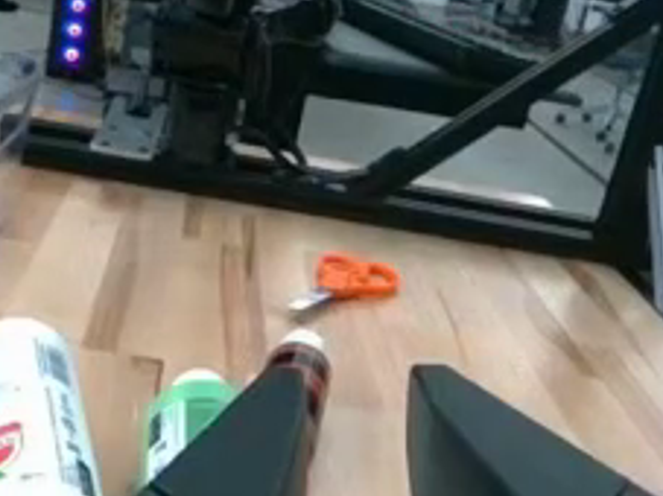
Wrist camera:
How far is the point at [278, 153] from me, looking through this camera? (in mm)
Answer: 794 mm
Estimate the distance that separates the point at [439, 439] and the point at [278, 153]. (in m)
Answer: 0.710 m
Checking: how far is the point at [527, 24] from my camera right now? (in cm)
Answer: 408.0 cm
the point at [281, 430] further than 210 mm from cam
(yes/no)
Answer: No
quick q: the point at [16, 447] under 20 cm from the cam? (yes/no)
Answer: No
